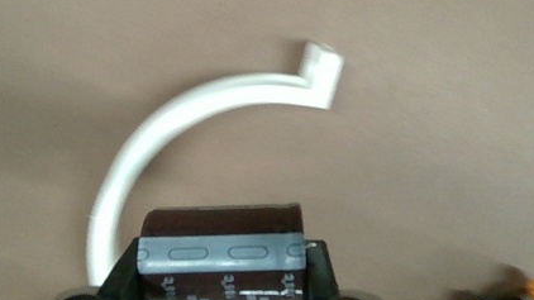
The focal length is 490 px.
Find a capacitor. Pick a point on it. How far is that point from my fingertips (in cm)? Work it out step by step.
Where the fingertips would meet: pixel (227, 283), depth: about 16.4 cm
Capacitor: pixel (219, 257), depth: about 13.6 cm
Forward = object depth - fingertip depth = 13.6 - 16.4 = -2.8 cm
Right of the fingertips: about 0.0 cm
Down from the fingertips: about -1.8 cm
Straight-line distance = sqrt(forward^2 + right^2 + down^2) = sqrt((-2.8)^2 + 0.0^2 + (-1.8)^2) = 3.3 cm
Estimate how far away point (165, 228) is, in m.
0.143
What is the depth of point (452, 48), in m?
0.253
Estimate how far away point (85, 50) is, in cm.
22.2
